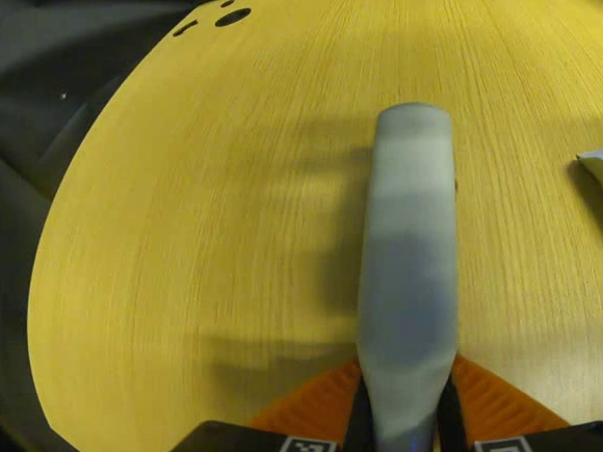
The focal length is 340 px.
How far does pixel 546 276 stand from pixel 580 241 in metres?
0.034

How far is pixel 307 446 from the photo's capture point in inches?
2.85

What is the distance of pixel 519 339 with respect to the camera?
0.437 feet

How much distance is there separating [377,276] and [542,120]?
0.185 meters

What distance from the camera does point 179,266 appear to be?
230 mm

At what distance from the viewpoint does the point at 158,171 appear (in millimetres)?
286

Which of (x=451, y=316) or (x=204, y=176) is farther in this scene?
(x=204, y=176)

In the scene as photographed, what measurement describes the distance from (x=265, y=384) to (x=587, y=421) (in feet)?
0.588

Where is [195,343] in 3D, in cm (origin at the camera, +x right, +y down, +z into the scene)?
(-7.4, 8.5, 20.0)

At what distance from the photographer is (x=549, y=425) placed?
0.062 metres

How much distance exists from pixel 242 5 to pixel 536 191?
533 mm

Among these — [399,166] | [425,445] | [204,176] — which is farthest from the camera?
[204,176]

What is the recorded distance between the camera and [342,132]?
0.230 metres

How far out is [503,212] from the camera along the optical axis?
0.163m

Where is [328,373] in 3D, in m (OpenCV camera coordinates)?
(0.007, 0.069, 0.125)

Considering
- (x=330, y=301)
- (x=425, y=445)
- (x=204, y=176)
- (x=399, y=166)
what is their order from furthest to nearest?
(x=204, y=176) → (x=330, y=301) → (x=399, y=166) → (x=425, y=445)

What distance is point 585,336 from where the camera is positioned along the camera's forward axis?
11.7 centimetres

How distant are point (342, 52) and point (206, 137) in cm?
15.5

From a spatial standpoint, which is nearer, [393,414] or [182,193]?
[393,414]

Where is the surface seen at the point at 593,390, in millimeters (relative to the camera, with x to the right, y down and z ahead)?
(139, 105, 102)

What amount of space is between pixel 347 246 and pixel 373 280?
74mm

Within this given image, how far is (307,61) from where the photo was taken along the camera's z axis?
0.286 metres

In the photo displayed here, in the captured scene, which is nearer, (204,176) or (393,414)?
(393,414)
